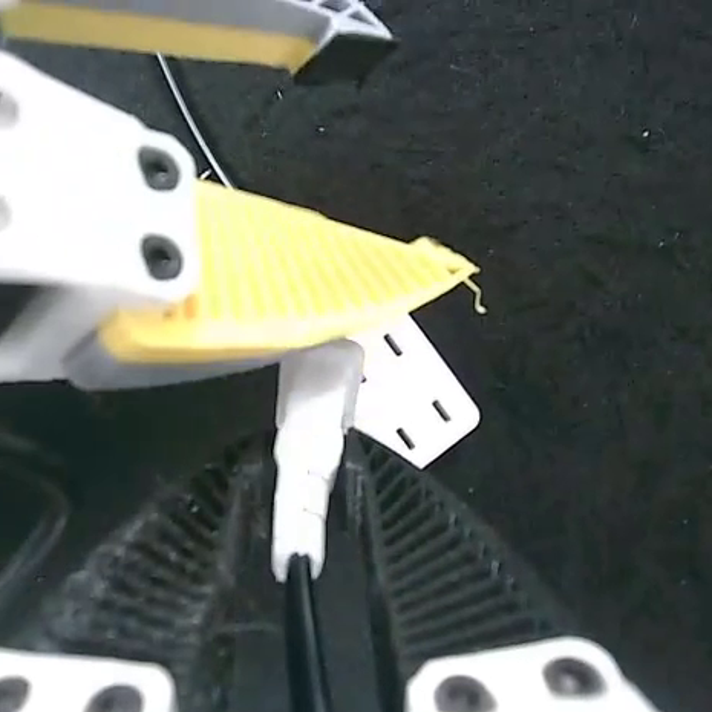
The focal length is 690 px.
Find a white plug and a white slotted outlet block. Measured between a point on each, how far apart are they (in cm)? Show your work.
White plug: at (322, 375), depth ≈ 12.6 cm
White slotted outlet block: at (414, 406), depth ≈ 18.5 cm
Difference across the image ≈ 2.4 cm
Depth difference = 18.5 - 12.6 = 5.9 cm
Distance = √(difference across the image² + depth difference²) = √(2.4² + 5.9²) = 6.4 cm
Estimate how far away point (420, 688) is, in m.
0.074
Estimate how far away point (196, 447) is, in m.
0.195
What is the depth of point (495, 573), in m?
0.093
